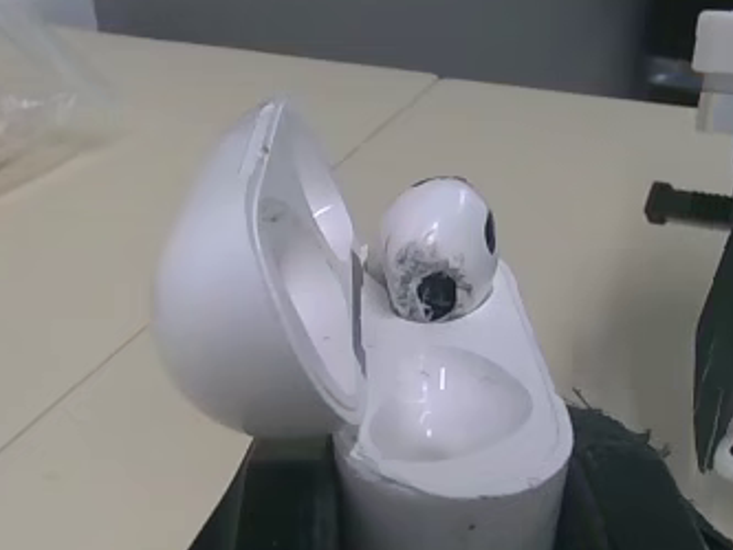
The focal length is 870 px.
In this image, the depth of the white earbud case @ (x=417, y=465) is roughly 0.07 meters.
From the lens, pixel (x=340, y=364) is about 0.07 meters away.
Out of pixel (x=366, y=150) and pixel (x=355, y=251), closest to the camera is pixel (x=355, y=251).
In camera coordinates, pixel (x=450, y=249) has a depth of 0.08 meters.
